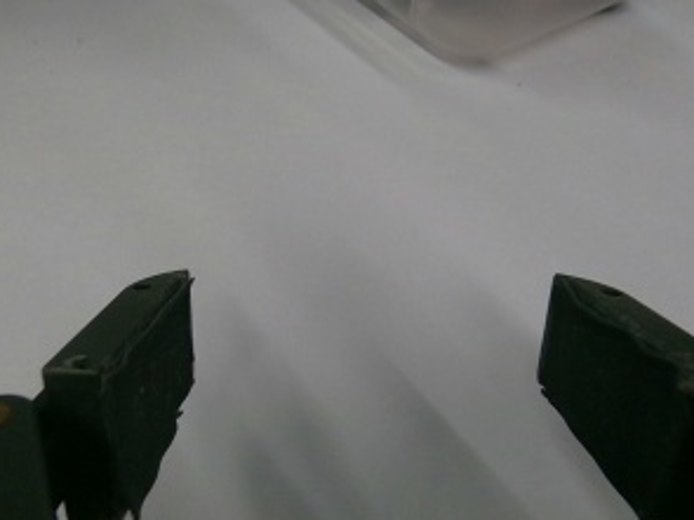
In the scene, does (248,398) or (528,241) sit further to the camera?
(528,241)

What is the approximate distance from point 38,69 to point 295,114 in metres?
0.102

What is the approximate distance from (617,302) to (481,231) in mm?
80

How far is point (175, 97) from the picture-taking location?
18.9 cm

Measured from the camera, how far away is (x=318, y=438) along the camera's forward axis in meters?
0.121

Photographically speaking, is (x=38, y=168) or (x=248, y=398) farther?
(x=38, y=168)

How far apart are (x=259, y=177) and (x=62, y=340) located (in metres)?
0.077

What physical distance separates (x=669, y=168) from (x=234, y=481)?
0.183 meters

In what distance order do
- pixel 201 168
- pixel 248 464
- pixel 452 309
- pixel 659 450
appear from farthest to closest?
pixel 201 168 > pixel 452 309 > pixel 248 464 > pixel 659 450

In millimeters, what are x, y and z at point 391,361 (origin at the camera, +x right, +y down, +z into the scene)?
(11, 27, 135)

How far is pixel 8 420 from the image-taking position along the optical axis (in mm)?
59

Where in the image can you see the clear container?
(490, 10)

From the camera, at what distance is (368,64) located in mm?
212

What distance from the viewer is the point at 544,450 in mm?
126

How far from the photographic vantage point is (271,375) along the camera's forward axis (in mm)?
129

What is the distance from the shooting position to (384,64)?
8.40 inches

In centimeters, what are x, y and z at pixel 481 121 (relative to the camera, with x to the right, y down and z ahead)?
(5.1, -5.3, 19.8)

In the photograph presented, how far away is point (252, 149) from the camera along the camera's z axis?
0.176 m
